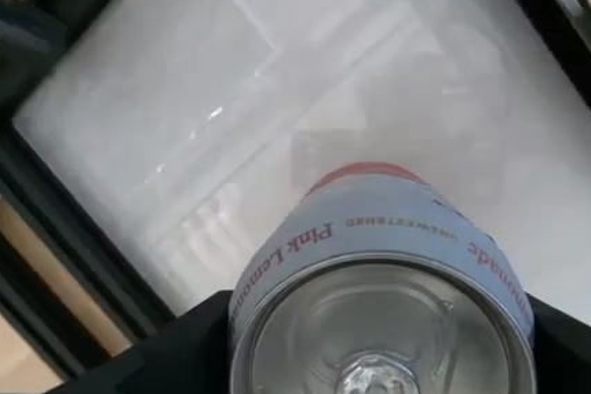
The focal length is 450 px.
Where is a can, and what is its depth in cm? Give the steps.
Position in the image: (383, 321)
Edge pixels: (230, 322), (532, 320)
Span in pixels = √((532 - 230)² + (322 - 320)²) = 302 px
Physical span ≈ 5.8 cm
Depth = focal length · physical span / span in pixels = 450 · 5.8 / 302 = 8.6 cm
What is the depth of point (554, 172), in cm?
19.1
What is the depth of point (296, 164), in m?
0.209
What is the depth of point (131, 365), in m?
0.069
